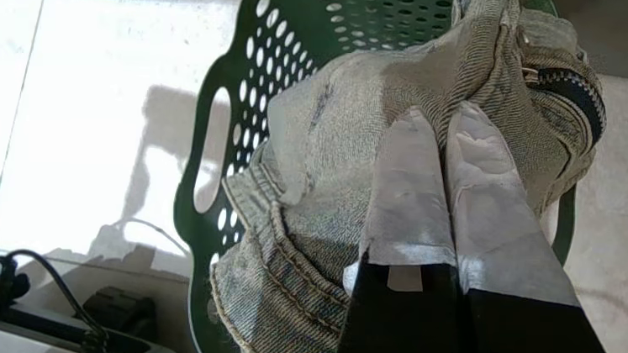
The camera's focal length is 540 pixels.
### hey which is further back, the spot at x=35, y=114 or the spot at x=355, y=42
the spot at x=35, y=114

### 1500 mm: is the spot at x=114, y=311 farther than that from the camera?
No.

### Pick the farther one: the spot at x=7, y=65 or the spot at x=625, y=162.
The spot at x=7, y=65 is further away.

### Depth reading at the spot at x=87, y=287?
Somewhere near 821 mm.

